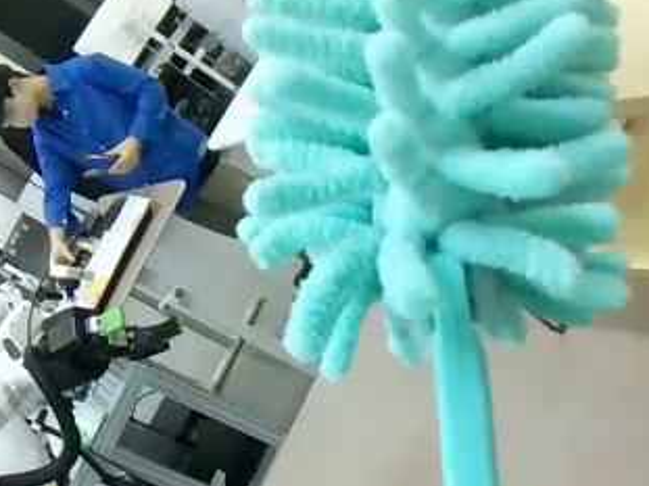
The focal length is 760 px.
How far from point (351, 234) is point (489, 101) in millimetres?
36

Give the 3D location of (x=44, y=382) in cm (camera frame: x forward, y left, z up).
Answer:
(80.4, 31.6, -14.9)

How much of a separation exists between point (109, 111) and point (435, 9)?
240.5cm

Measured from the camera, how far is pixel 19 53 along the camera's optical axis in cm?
592.3

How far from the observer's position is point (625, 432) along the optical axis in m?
0.61

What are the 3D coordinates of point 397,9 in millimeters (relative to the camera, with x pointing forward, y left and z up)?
(126, -12, 40)

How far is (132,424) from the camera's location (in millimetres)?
2239

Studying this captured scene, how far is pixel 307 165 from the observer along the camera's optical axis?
14.4 centimetres

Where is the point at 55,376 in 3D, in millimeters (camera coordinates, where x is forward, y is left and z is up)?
(839, 315, -148)

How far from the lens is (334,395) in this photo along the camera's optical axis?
99.2 centimetres

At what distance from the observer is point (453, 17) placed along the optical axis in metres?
0.13

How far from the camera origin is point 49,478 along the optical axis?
0.81 m

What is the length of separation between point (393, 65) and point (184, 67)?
213.05 inches

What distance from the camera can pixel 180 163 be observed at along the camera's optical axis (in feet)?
8.01

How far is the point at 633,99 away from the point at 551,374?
1.452ft

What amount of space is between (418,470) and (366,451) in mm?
106

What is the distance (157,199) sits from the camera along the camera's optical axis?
2248 millimetres
